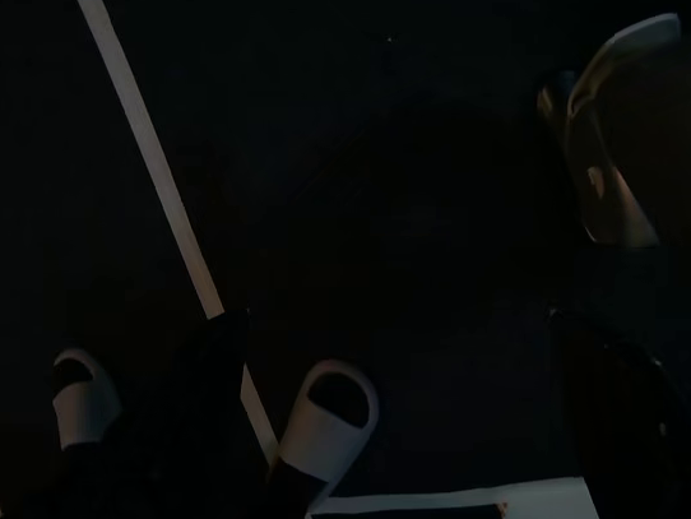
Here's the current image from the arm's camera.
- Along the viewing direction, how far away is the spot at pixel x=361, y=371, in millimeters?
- 605 millimeters
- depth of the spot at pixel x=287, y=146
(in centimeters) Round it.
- 55 centimeters
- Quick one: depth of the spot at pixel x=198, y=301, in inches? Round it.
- 25 inches
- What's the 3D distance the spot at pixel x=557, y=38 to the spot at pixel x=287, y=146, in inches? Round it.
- 11 inches
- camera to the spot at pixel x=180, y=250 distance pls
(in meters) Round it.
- 0.61 meters
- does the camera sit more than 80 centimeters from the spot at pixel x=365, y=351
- no
